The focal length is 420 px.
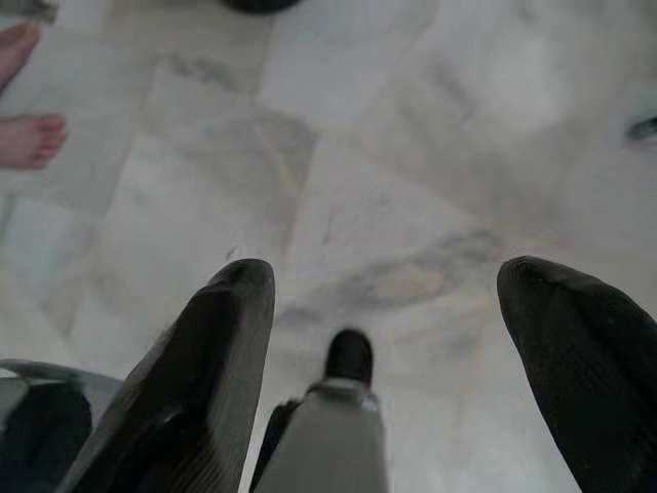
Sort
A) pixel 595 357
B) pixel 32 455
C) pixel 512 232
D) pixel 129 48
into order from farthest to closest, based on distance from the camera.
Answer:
1. pixel 129 48
2. pixel 512 232
3. pixel 32 455
4. pixel 595 357

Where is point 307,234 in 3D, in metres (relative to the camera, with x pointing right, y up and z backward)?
(-0.030, 0.010, -0.680)

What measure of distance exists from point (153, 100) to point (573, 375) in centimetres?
85.5

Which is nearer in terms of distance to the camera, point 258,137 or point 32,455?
point 32,455

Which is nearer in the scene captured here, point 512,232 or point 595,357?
point 595,357

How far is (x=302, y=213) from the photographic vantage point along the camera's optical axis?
0.685 meters

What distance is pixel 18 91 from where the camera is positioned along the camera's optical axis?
826 mm

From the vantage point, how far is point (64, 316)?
0.727m

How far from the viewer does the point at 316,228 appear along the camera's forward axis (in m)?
0.680

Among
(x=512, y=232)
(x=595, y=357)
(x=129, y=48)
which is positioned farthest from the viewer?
(x=129, y=48)

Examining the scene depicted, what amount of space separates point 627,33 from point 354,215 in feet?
2.091

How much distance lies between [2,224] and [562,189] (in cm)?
100.4

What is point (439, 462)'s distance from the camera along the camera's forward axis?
63.3 cm

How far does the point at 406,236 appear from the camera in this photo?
0.670 meters

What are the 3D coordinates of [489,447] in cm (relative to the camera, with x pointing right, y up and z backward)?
(25.5, -32.1, -63.2)

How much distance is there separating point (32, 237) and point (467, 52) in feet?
2.783

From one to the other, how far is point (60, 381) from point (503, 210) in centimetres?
62.5

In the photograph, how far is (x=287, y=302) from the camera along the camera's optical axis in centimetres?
67.2

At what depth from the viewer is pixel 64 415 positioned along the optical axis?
0.296 m

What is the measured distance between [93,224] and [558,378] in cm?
81.7

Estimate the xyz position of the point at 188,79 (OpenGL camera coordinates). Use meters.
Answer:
(-0.259, 0.305, -0.775)

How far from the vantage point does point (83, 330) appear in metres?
0.721

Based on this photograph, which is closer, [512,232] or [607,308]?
[607,308]
